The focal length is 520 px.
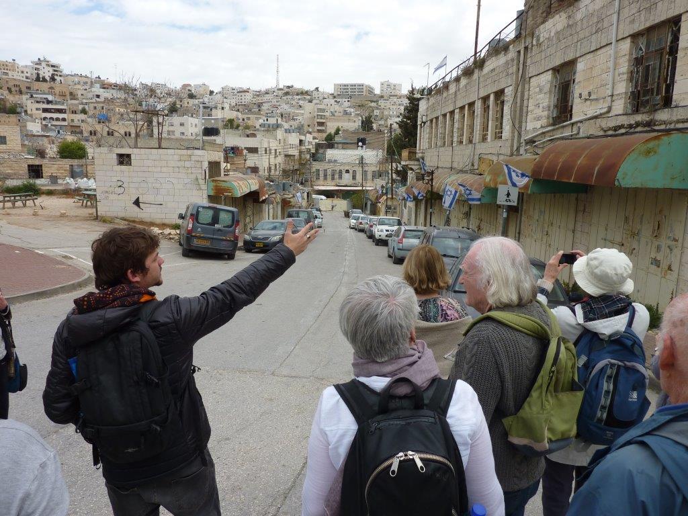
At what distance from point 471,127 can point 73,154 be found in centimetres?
5973

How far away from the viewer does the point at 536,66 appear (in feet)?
55.3

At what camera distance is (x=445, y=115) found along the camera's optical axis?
99.6 ft

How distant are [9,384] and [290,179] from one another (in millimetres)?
73141

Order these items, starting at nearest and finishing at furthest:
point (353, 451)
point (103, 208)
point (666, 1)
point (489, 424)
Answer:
point (353, 451), point (489, 424), point (666, 1), point (103, 208)

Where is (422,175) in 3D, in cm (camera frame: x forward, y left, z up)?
(2983, -451, 475)

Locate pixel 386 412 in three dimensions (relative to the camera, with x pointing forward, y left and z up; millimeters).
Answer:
(1783, -147, -532)

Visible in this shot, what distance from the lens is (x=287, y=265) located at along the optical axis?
270 centimetres

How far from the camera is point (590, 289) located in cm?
316

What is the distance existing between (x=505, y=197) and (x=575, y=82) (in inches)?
162

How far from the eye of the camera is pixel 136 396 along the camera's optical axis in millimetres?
2252

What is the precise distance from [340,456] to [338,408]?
17cm

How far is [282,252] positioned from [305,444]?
8.24ft

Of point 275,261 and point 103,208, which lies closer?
point 275,261

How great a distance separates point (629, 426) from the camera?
9.39ft

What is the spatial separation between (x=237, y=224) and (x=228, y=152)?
107 ft

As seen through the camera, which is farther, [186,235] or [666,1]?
[186,235]

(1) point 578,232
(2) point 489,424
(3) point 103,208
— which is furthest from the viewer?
(3) point 103,208

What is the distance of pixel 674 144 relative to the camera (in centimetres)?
819

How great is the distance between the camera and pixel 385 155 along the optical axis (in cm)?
7831

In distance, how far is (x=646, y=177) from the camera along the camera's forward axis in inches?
334

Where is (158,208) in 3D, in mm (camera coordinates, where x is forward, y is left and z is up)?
(26828, 9601, 2561)

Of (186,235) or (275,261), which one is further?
(186,235)
